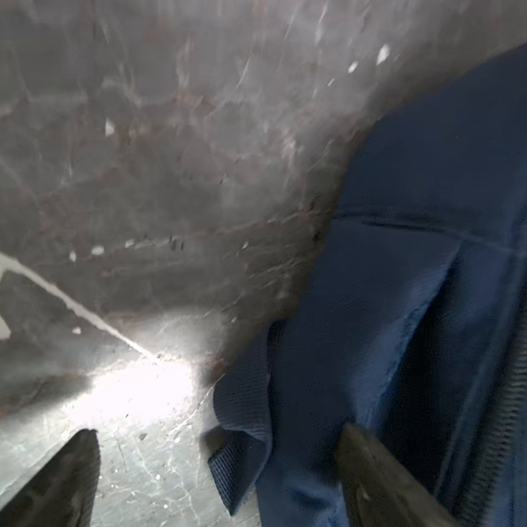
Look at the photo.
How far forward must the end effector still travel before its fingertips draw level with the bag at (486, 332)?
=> 0.7 cm
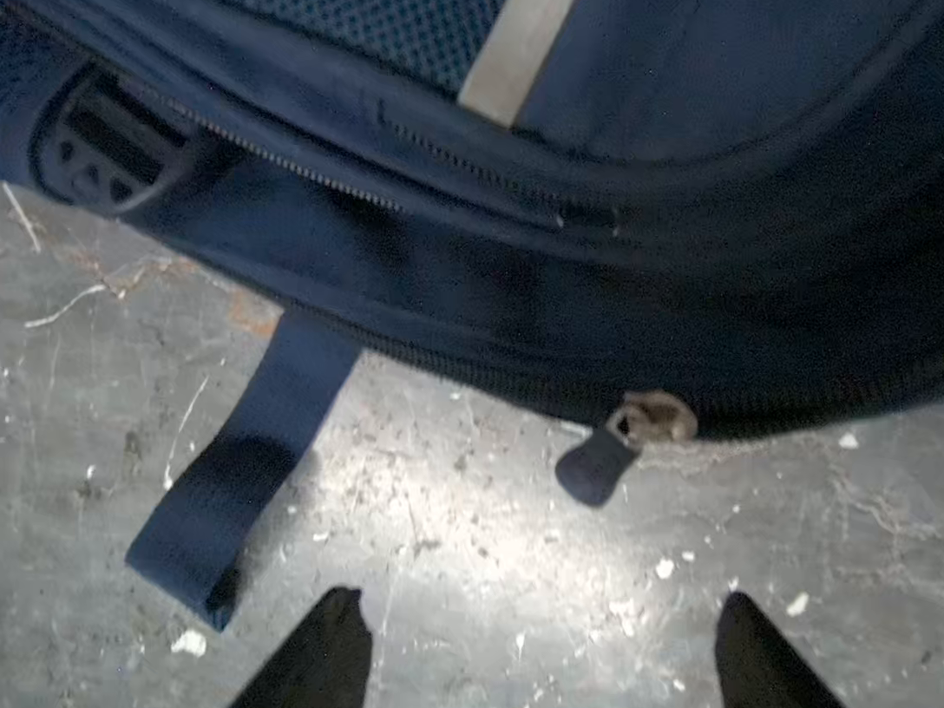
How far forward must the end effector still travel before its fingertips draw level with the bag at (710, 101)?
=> 3.3 cm
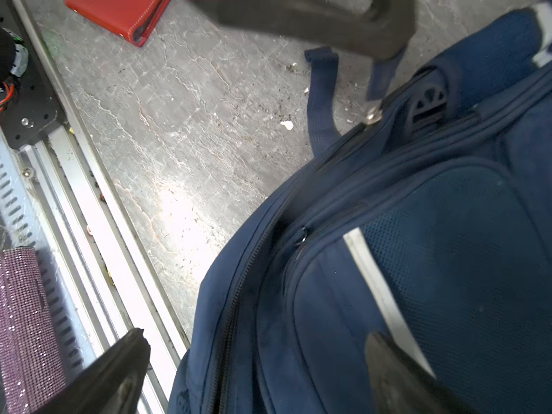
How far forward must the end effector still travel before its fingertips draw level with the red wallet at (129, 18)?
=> 25.6 cm
